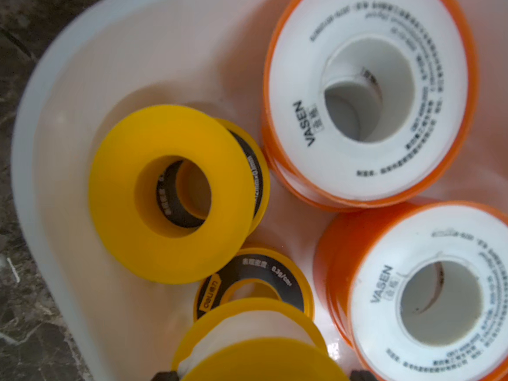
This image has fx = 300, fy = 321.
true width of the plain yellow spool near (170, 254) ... 57 millimeters.
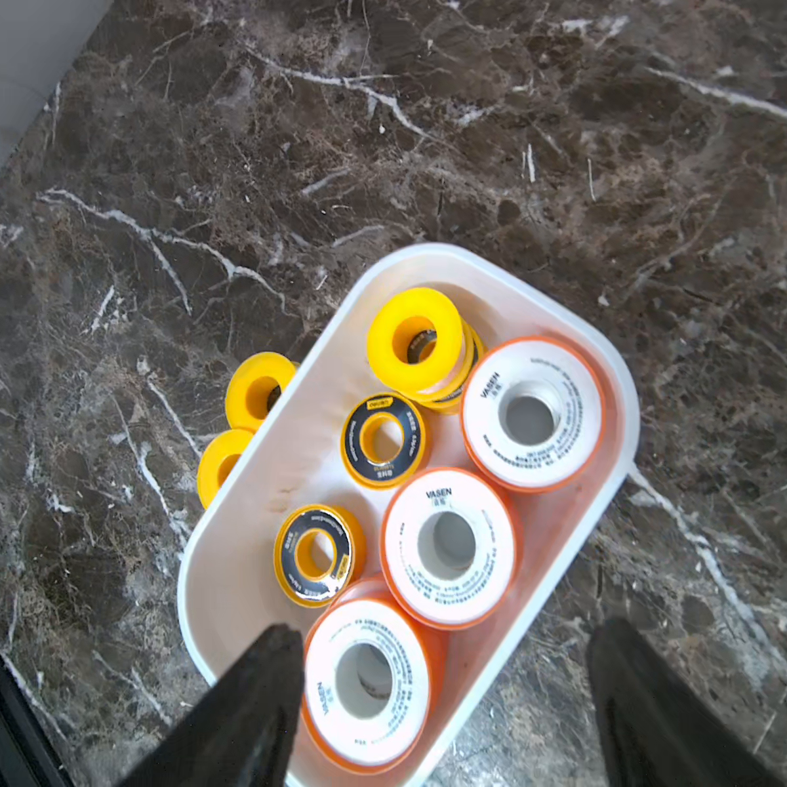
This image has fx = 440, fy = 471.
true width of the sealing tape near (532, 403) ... 70 millimeters.
